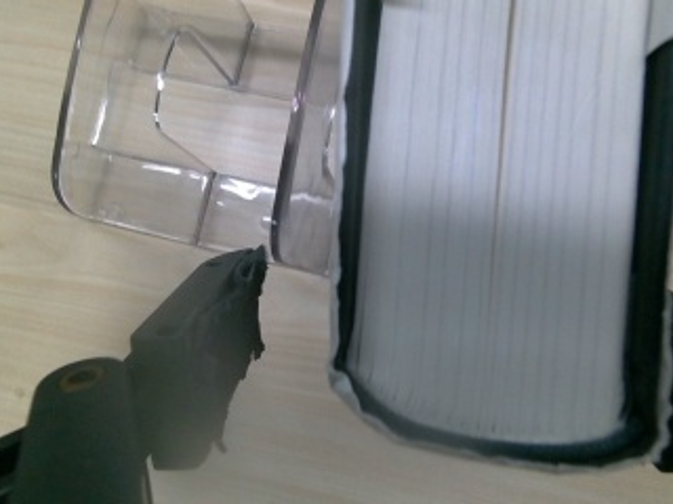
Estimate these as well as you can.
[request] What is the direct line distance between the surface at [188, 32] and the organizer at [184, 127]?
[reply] 61 mm.
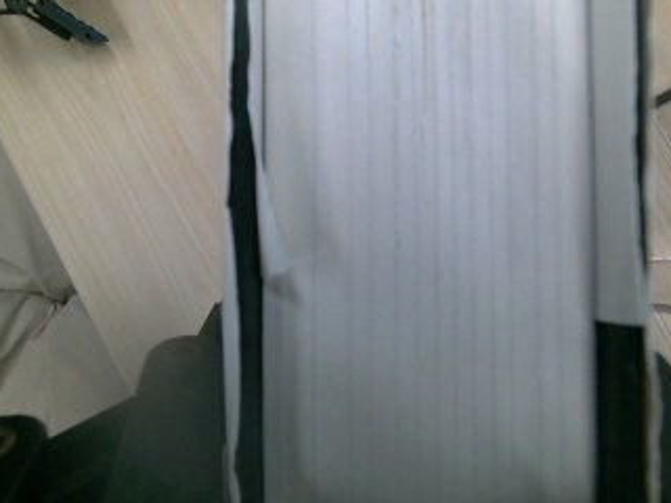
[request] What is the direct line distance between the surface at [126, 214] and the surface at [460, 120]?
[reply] 277 mm.
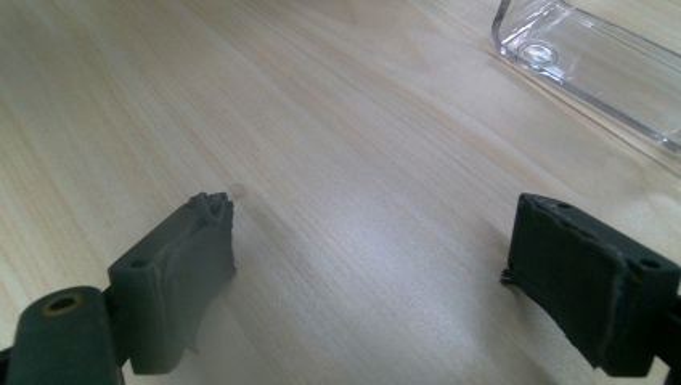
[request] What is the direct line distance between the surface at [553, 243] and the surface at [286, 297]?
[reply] 67 mm.
